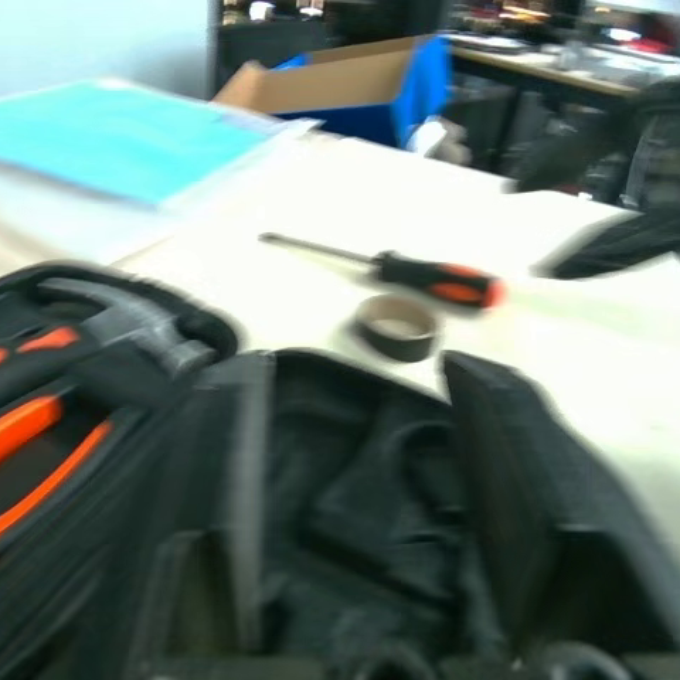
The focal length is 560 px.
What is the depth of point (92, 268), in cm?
30.5
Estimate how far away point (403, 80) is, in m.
0.825
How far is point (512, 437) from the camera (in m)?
0.072
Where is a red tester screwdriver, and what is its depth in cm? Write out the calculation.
Pixel: (456, 284)
Edges: (284, 235), (500, 297)
Size in pixels = √((500 − 284)² + (297 − 235)²) = 225 px
Physical size ≈ 16.4 cm
Depth = focal length × physical size ÷ size in pixels = 560 × 16.4 ÷ 225 = 40.8 cm
